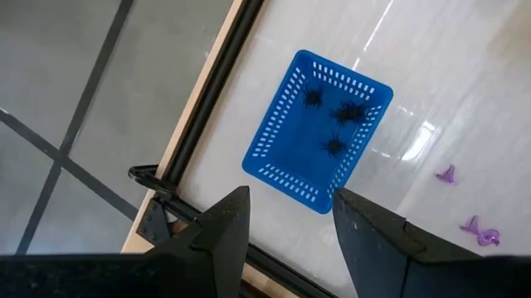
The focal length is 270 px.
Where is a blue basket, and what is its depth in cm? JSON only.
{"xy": [319, 132], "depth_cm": 34.4}
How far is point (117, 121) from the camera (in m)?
1.434
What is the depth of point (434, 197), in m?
0.317
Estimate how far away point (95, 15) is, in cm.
145.6
